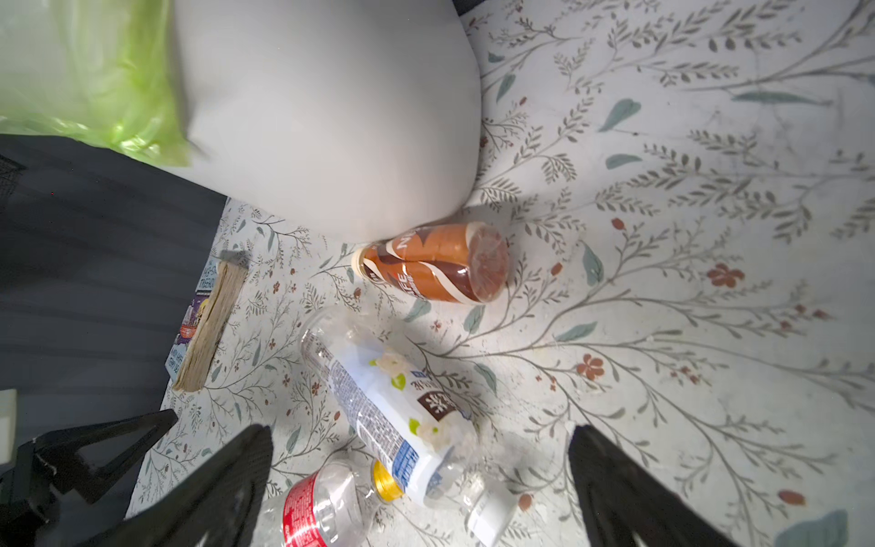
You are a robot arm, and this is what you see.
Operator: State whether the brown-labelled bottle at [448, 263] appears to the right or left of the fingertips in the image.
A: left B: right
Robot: B: right
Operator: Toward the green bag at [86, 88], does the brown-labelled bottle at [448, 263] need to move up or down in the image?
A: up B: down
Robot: A: up
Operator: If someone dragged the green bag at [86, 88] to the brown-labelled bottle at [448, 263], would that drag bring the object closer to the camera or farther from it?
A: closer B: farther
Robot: B: farther
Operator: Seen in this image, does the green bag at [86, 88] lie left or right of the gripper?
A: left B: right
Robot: A: left
